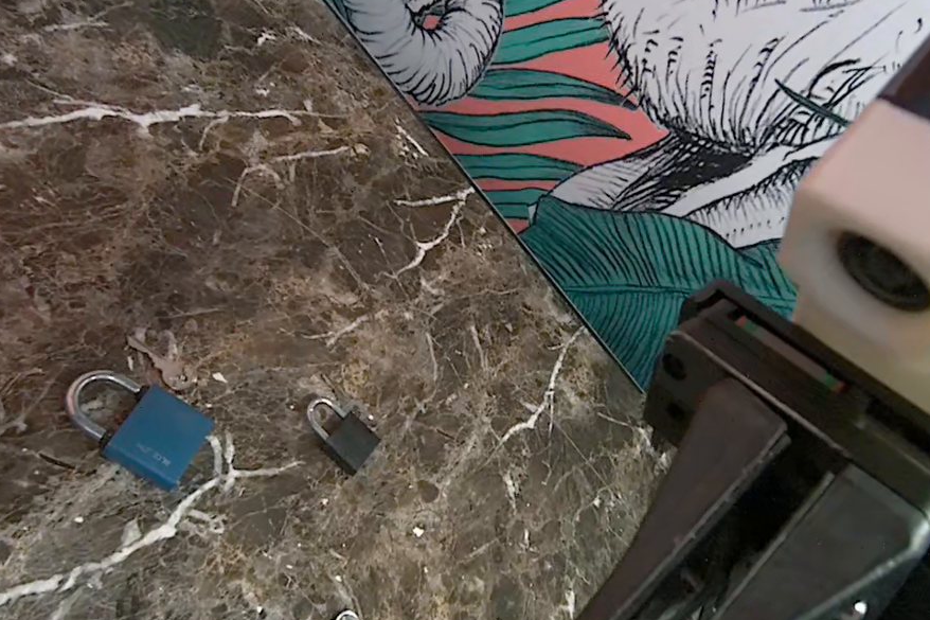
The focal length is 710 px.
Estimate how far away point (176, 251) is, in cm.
46.7
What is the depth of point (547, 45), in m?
0.73
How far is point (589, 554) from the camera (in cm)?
57.2
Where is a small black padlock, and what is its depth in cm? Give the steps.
Position in the image: (346, 436)
Edge pixels: (320, 398), (366, 460)
Size in the image = √((366 - 320)² + (460 - 398)²) = 77 px
Physical size ≈ 5.1 cm
Depth = focal length · physical size / size in the image = 710 · 5.1 / 77 = 47.0 cm
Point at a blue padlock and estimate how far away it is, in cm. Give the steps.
Position in the image: (156, 445)
Edge pixels: (73, 382), (192, 459)
Size in the image = √((192 - 73)² + (459 - 382)²) = 142 px
Physical size ≈ 7.4 cm
Depth = focal length · physical size / size in the image = 710 · 7.4 / 142 = 37.0 cm
